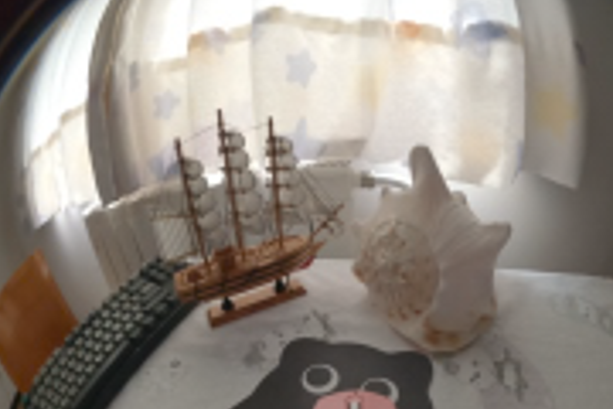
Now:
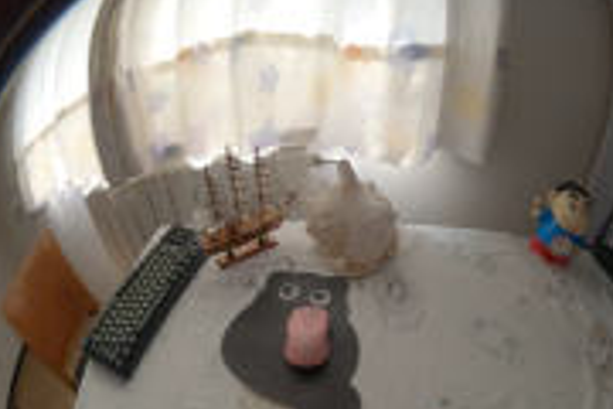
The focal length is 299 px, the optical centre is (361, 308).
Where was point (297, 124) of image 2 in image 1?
[339, 132]
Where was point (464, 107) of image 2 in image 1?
[549, 114]
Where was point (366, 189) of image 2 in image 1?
[457, 200]
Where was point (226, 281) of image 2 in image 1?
[215, 348]
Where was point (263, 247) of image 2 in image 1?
[283, 295]
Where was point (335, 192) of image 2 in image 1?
[405, 203]
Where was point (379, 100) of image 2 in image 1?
[450, 94]
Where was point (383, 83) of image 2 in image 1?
[451, 73]
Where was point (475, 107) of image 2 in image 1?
[561, 113]
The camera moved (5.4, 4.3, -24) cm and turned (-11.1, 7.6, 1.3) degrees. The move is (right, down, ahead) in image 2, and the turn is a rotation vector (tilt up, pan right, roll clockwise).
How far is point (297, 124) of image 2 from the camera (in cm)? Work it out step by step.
Match in image 1: (339, 132)
Lens distortion: too large to triangulate
Estimated depth ≈ 69.3 cm
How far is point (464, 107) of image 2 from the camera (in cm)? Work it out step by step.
Match in image 1: (549, 114)
Lens distortion: too large to triangulate
Estimated depth ≈ 61.8 cm
